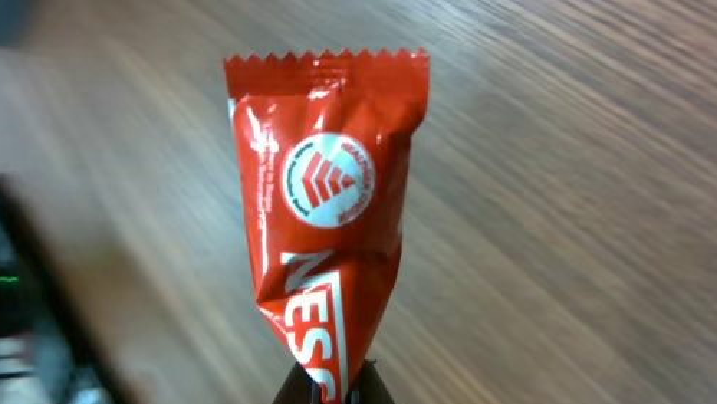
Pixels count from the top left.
distance from camera to the wrapper at (334, 199)? Measure in centimeters.
=> 7.4 centimeters
depth check: the spot at pixel (424, 260) vs the spot at pixel (20, 352), which is farther
=> The spot at pixel (20, 352)
Need the farther of the spot at pixel (665, 214) and the spot at pixel (361, 377) from the camera.
=> The spot at pixel (665, 214)
Is the distance from the camera to the spot at pixel (98, 311) greater than the distance to the spot at pixel (516, 91)?
=> Yep
